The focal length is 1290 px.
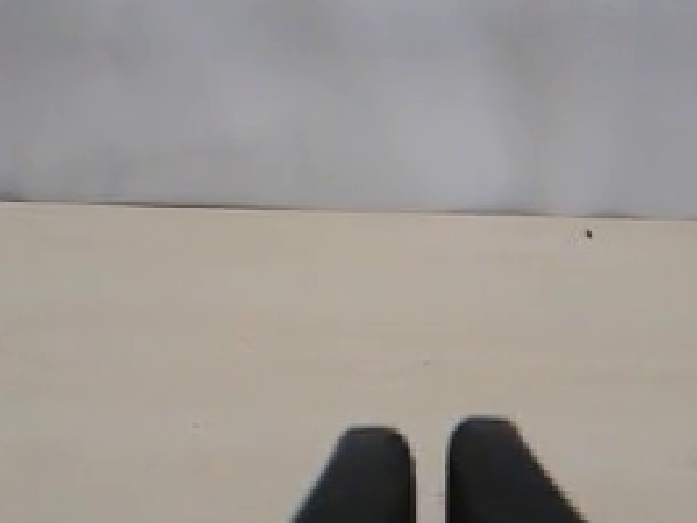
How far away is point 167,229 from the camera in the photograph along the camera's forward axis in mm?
715

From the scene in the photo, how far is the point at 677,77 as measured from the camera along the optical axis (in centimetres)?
70.0

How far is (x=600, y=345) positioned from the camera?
0.610 metres

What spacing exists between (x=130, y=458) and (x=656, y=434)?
0.216 meters

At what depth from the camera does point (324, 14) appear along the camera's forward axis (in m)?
0.686

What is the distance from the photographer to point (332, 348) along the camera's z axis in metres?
0.602

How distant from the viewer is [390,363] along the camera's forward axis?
0.588 meters

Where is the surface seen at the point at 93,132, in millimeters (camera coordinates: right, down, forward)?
(-142, -72, 724)

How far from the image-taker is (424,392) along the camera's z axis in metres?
0.568

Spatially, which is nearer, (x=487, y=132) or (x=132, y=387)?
(x=132, y=387)

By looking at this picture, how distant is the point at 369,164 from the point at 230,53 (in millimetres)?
100

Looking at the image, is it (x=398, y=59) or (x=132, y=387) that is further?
(x=398, y=59)

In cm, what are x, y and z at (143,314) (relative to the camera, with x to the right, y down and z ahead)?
(-9.9, 2.5, 62.7)

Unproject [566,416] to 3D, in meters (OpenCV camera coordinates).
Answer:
(0.093, 0.066, 0.553)

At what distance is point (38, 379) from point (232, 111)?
0.210 meters

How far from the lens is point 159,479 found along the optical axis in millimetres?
507

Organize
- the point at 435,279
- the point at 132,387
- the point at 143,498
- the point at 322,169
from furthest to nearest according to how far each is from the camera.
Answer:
the point at 322,169
the point at 435,279
the point at 132,387
the point at 143,498

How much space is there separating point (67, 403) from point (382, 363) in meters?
0.139

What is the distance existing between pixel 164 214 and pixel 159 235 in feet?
0.094

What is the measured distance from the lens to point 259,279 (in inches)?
26.15

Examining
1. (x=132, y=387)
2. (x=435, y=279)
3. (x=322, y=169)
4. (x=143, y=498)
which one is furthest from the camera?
(x=322, y=169)

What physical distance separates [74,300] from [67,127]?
127 mm
